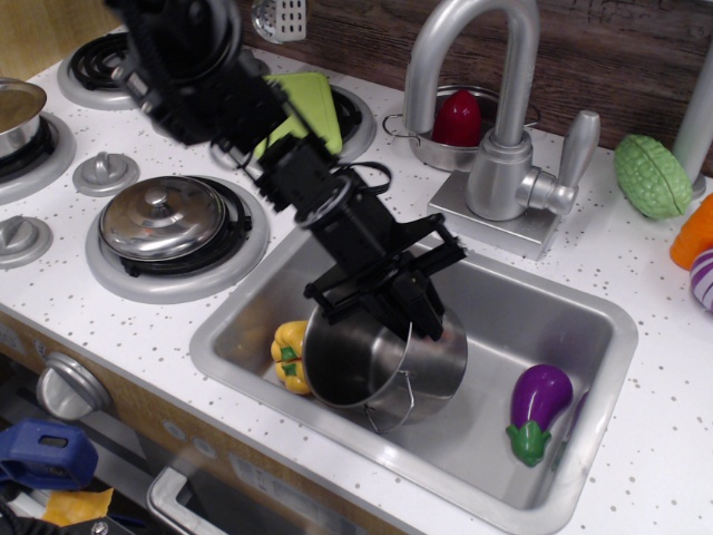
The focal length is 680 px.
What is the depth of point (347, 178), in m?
0.38
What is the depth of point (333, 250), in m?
0.39
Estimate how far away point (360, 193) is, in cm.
39.7
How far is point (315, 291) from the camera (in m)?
0.41
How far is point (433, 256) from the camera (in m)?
0.39
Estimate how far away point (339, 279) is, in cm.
40.3
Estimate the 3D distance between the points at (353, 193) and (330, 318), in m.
0.09
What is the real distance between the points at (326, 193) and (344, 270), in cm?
4.9
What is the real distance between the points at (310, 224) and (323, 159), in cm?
3.8
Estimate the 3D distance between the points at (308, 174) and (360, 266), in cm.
6.3
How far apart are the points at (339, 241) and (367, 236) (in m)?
0.02
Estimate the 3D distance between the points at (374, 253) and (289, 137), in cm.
8.4
